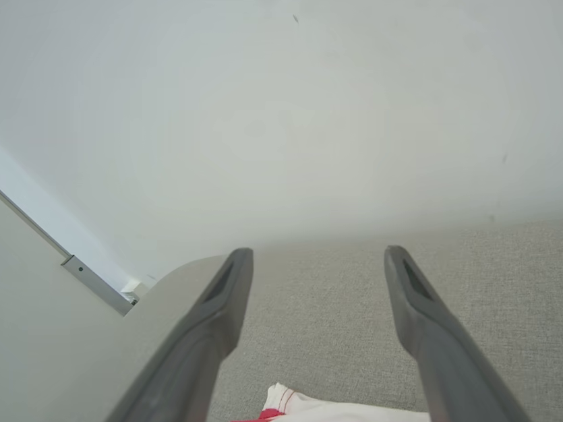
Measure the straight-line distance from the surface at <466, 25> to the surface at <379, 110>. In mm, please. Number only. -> 132
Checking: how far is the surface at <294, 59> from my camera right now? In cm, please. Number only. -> 45.6
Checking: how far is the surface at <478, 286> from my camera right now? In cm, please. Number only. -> 25.1
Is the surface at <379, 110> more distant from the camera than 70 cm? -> no
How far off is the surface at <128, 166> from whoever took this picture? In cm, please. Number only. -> 77.8
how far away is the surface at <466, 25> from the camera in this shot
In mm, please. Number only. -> 337
